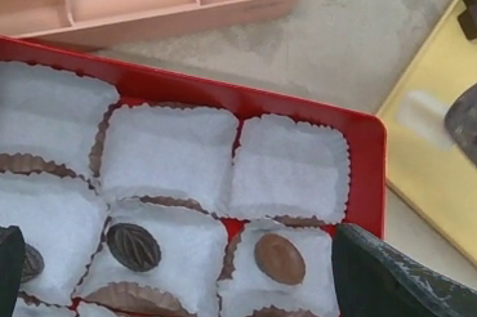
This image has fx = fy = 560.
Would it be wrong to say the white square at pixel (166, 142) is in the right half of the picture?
Yes
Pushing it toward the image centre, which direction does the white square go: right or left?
Right
